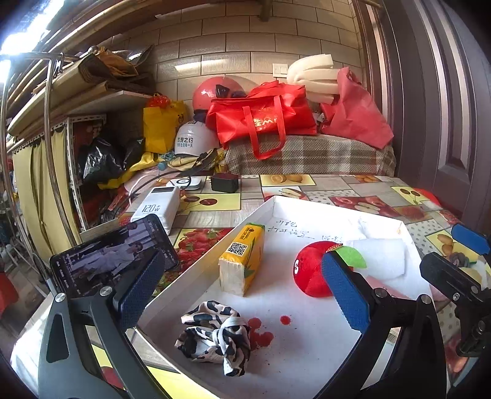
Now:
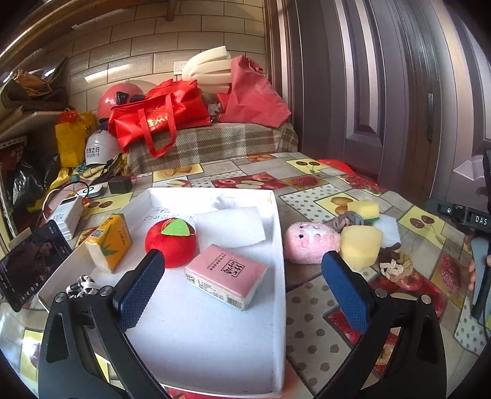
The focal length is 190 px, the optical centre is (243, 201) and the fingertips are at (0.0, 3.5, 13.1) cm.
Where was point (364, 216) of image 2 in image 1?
[470, 259]
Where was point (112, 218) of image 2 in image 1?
[252, 229]
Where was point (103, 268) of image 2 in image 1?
[233, 290]
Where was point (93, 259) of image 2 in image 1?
[221, 278]
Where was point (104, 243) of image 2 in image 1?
[248, 262]
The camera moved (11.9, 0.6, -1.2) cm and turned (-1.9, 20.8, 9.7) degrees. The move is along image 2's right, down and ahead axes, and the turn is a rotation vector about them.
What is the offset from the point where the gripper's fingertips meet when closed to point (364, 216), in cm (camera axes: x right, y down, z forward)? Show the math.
In image 1: (470, 259)
Lens distortion: too large to triangulate
Estimated depth ≈ 25.7 cm
Right of the camera ≈ 19.4 cm
Down from the camera ≈ 2.4 cm
Offset = (right, down, depth) - fingertips = (19.4, 2.4, 25.7) - (0.0, 3.5, 13.1) = (19.4, -1.1, 12.6) cm
Between the fingers? no
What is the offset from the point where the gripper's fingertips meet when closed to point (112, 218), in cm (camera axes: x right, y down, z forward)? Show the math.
In image 1: (252, 229)
Lens distortion: too large to triangulate
Estimated depth ≈ 21.5 cm
Right of the camera ≈ -18.0 cm
Down from the camera ≈ 2.3 cm
Offset = (right, down, depth) - fingertips = (-18.0, 2.3, 21.5) - (0.0, 3.5, 13.1) = (-18.0, -1.2, 8.4) cm
Between the fingers? no
